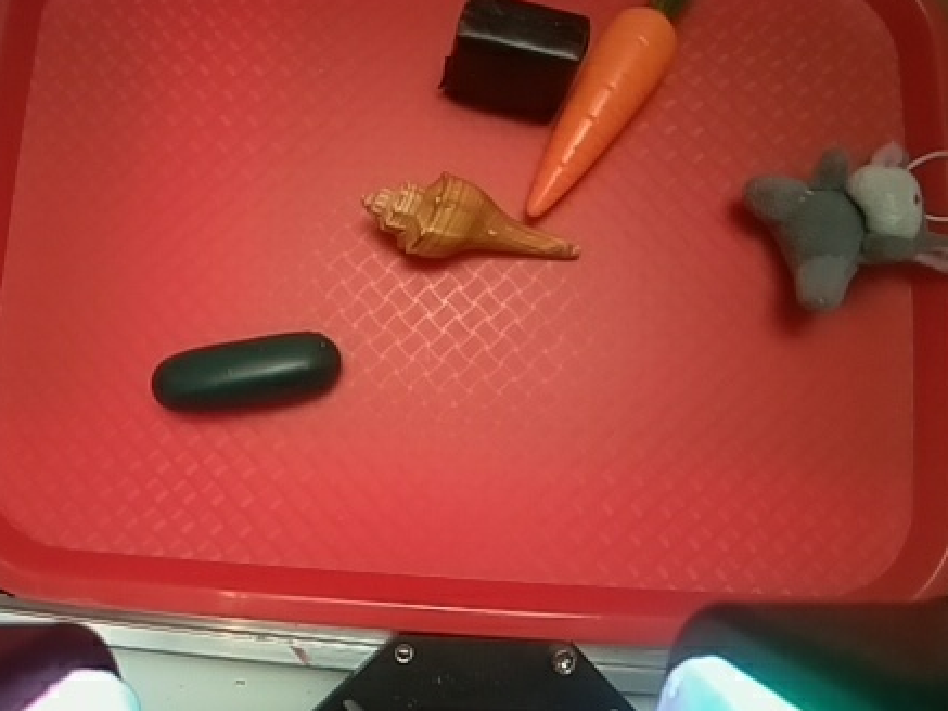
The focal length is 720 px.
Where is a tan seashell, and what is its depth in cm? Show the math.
Position in the image: (460, 222)
Opposite edges: (470, 182), (471, 254)
Size in the image = √((471 − 470)² + (254 − 182)²) = 72 px
True size ≈ 2.8 cm
Distance = focal length × true size / size in the image = 720 × 2.8 / 72 = 28.0 cm
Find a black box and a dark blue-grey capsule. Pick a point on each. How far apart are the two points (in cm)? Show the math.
Black box: at (510, 53), depth ≈ 26.5 cm
Dark blue-grey capsule: at (246, 371), depth ≈ 28.1 cm
Gap in the image plane ≈ 15.7 cm
Depth gap = 28.1 − 26.5 = 1.6 cm
Distance = √(gap in the image plane² + depth gap²) = √(15.7² + 1.6²) = 15.8 cm
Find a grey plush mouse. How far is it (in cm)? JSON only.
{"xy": [844, 222], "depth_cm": 26.7}
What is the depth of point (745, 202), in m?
0.299
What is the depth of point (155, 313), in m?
0.298
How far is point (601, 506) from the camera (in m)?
0.289
